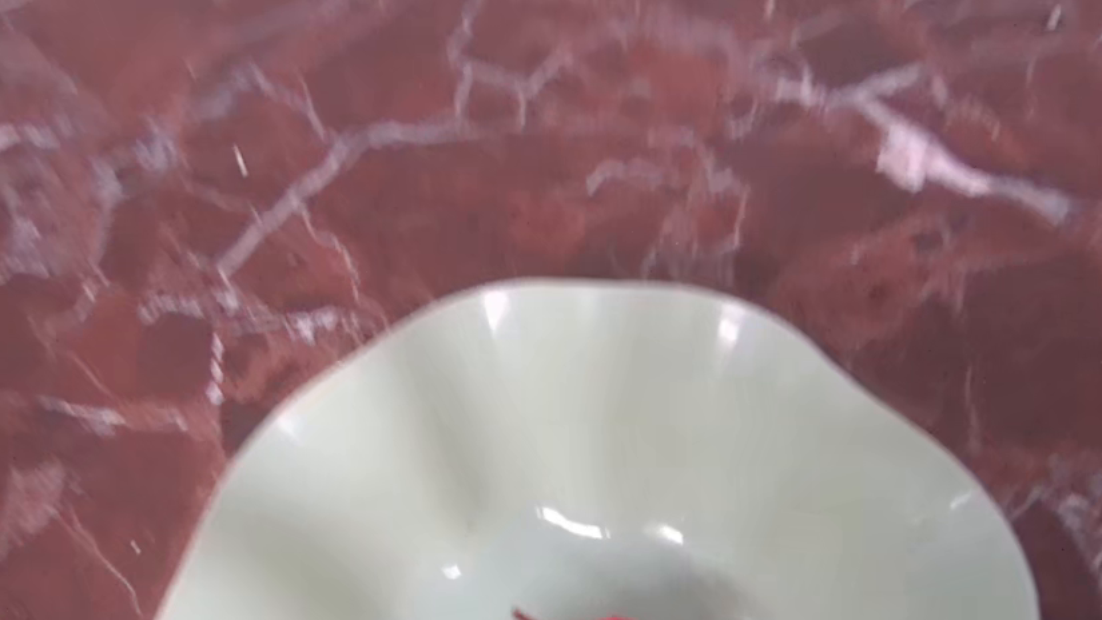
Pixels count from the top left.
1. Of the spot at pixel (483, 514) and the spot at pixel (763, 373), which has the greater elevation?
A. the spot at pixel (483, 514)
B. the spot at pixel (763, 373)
B.
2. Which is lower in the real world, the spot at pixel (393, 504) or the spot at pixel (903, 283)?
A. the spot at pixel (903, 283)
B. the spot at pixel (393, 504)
A.
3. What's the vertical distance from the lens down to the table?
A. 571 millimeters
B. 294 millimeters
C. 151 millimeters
B.
